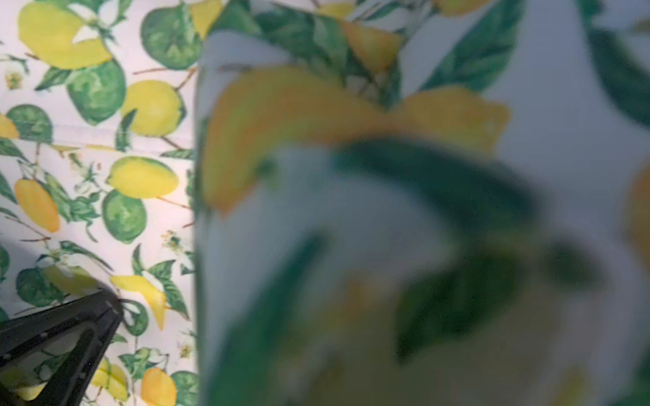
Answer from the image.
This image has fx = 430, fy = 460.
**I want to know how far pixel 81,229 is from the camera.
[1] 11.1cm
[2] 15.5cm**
2

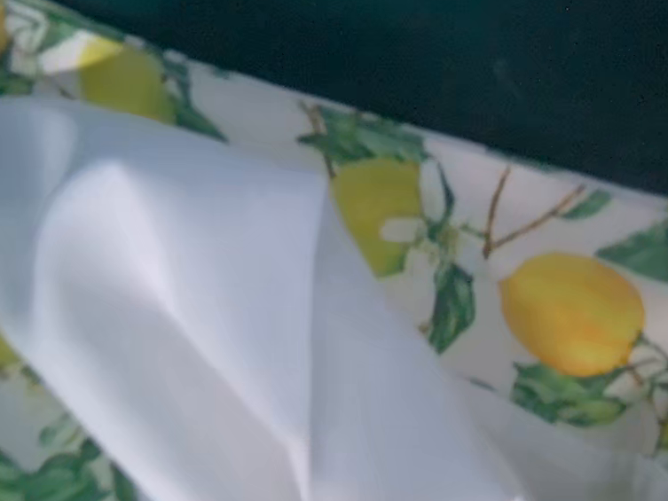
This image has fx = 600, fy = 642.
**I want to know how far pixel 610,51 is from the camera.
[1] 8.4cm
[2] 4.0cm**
1

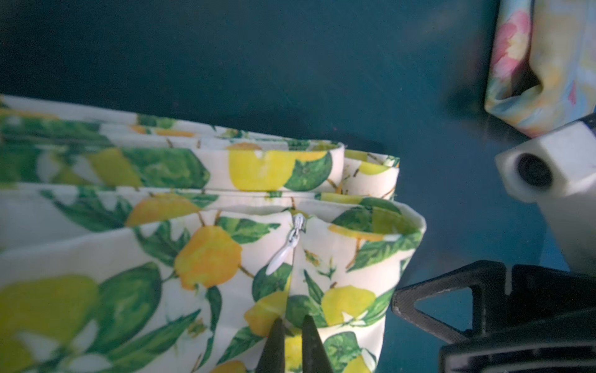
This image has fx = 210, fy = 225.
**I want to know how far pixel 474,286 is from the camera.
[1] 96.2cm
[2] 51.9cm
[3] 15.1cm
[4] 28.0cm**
3

